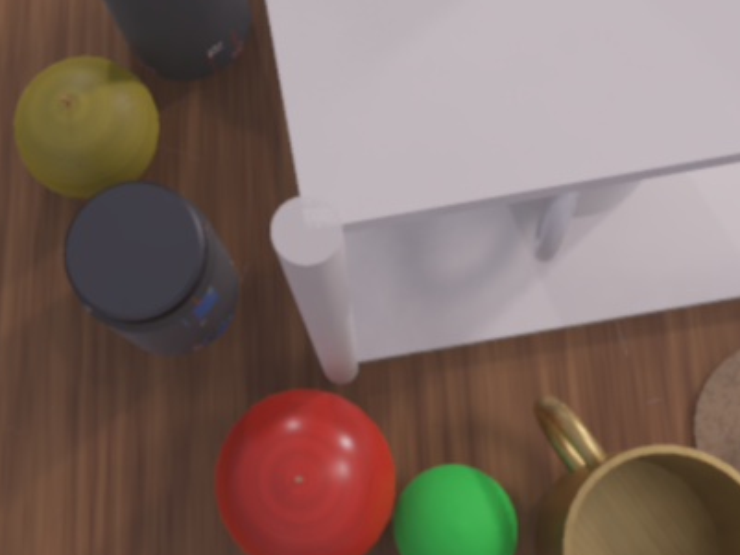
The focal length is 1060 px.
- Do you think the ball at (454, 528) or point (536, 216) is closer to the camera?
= ball at (454, 528)
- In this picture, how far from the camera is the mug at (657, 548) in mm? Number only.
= 532
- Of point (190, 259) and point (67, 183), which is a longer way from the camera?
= point (67, 183)
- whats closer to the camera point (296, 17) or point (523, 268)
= point (296, 17)
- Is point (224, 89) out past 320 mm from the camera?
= yes
